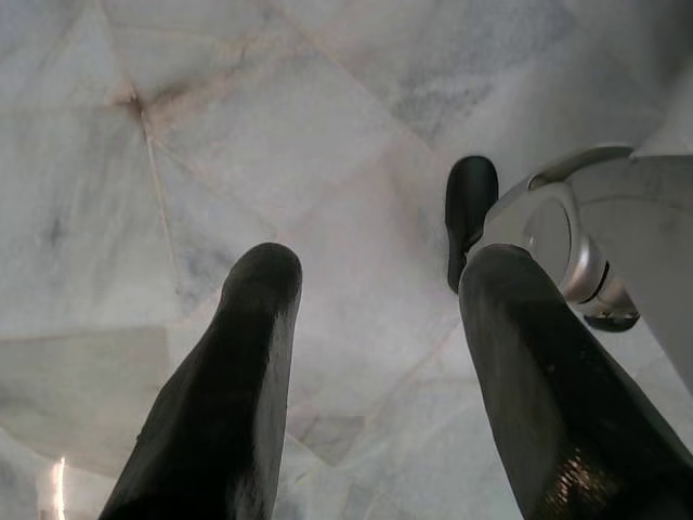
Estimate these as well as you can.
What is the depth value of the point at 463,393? The point at 463,393 appears at a camera distance of 645 millimetres.
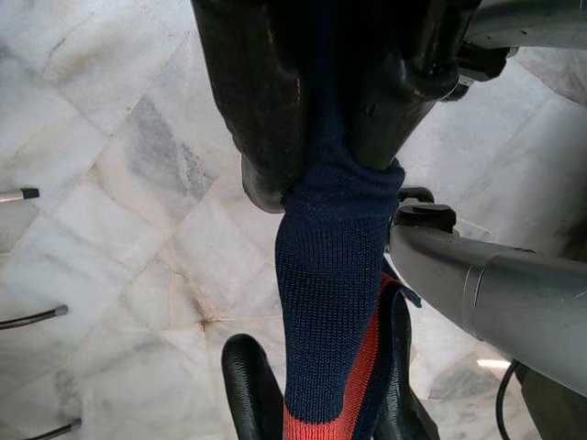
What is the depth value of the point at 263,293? The point at 263,293 appears at a camera distance of 918 millimetres.
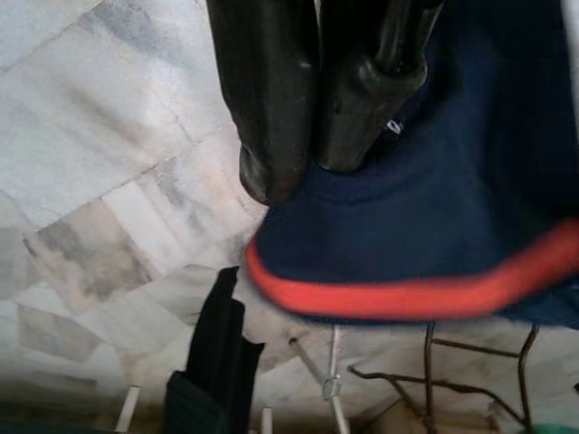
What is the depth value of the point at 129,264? The point at 129,264 appears at a camera distance of 1073 millimetres.
